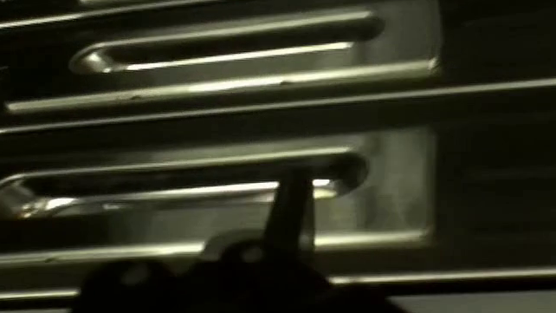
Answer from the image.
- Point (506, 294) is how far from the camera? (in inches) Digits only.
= 6.8
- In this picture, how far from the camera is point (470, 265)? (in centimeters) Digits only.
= 17.6
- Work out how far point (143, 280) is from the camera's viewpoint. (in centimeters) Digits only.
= 10.8
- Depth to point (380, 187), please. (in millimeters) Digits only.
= 203
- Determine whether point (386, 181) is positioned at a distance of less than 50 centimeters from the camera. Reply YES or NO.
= YES
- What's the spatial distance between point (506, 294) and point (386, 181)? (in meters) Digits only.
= 0.053
